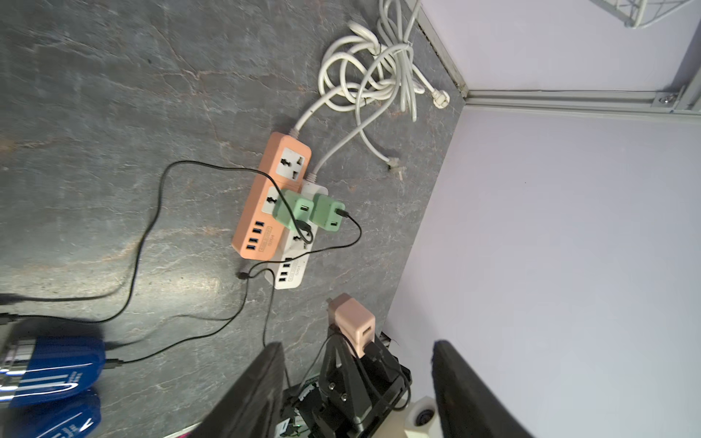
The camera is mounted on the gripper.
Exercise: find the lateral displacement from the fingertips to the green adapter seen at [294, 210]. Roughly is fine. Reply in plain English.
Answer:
About 3 inches left.
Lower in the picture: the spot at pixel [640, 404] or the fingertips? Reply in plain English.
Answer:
In the picture, the spot at pixel [640, 404] appears lower than the fingertips.
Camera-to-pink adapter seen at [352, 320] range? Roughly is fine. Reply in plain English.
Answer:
Depth: 9 inches.
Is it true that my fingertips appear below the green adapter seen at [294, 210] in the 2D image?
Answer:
Yes.
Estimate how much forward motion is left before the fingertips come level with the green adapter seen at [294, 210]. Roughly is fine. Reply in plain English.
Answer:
Approximately 8 inches.
